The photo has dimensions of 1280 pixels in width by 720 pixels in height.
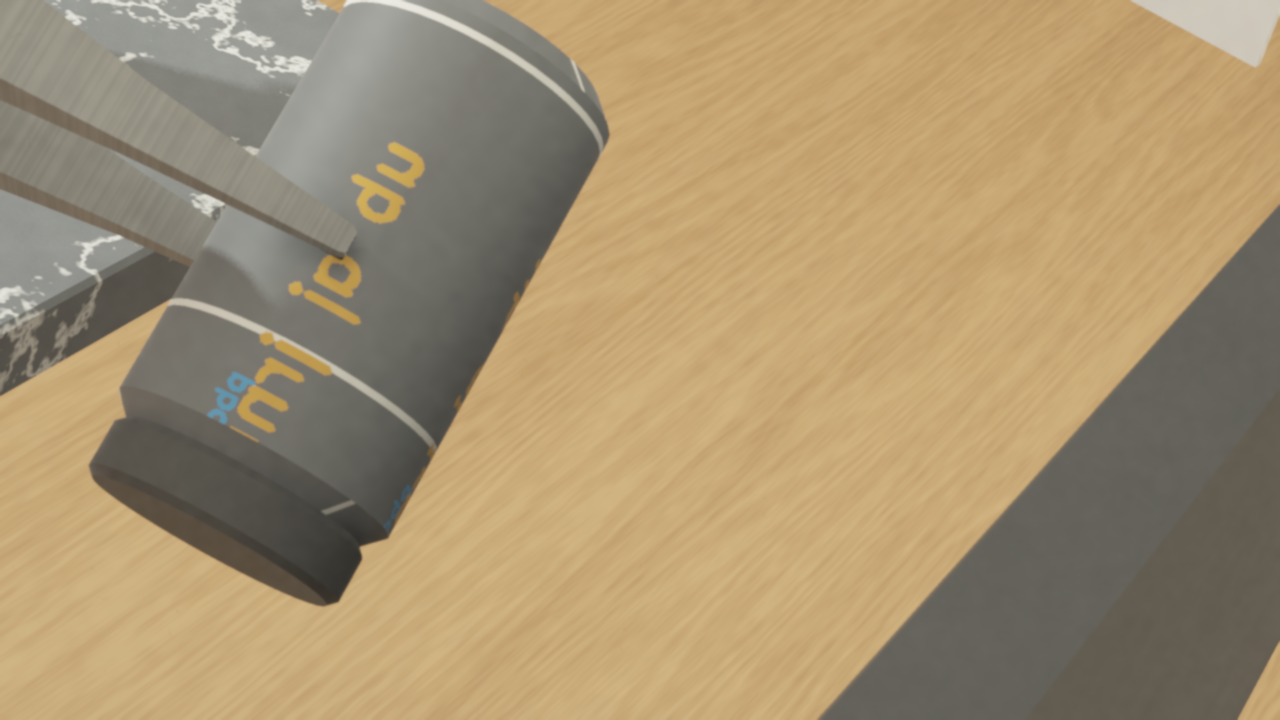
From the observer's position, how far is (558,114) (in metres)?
0.61

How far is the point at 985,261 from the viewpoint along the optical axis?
2.97m

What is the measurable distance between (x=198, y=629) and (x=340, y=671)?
116mm

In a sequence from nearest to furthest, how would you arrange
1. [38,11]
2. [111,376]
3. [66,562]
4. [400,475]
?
[38,11], [400,475], [66,562], [111,376]

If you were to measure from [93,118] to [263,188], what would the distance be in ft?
0.12

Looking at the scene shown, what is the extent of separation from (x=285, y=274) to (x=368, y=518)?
5.6cm

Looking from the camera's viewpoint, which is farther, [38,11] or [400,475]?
[400,475]

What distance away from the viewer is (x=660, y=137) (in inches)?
117.93

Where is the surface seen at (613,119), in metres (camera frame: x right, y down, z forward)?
(-0.029, -0.266, 2.999)

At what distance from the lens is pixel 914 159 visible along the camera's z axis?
3.12 meters

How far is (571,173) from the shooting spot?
0.62 metres

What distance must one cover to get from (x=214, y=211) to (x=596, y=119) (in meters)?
0.32

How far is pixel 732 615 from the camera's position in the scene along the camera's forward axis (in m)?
2.33

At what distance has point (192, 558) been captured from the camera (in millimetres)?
2192

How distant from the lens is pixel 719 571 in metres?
2.38

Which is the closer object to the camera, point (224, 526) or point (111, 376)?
point (224, 526)

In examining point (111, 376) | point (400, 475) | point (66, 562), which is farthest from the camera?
point (111, 376)

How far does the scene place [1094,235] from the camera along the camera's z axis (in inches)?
121.80

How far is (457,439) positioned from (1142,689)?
195.2 cm

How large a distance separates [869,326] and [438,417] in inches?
86.74

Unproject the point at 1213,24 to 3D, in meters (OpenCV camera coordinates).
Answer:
(0.218, -0.128, 1.032)

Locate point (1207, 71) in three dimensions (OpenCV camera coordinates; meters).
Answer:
(0.746, -0.379, 3.564)
